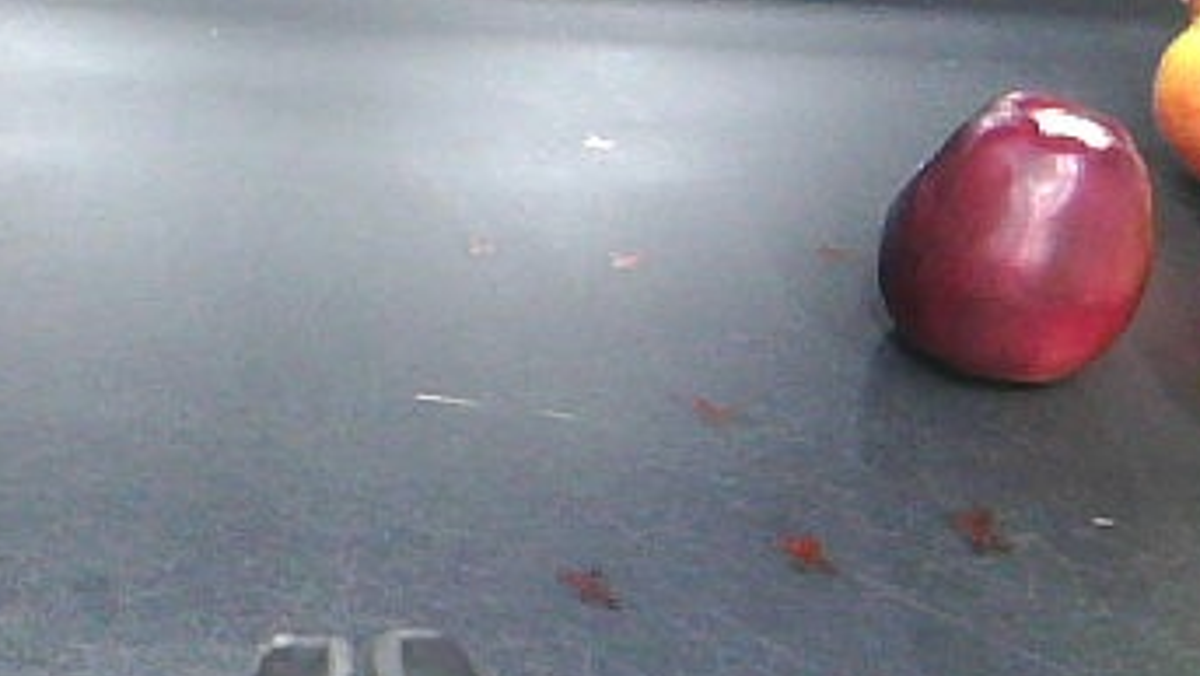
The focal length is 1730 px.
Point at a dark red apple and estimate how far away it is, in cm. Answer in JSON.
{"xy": [1023, 232], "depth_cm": 50.7}
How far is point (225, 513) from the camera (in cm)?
46.6
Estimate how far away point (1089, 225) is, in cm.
50.6
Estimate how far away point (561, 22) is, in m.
0.728
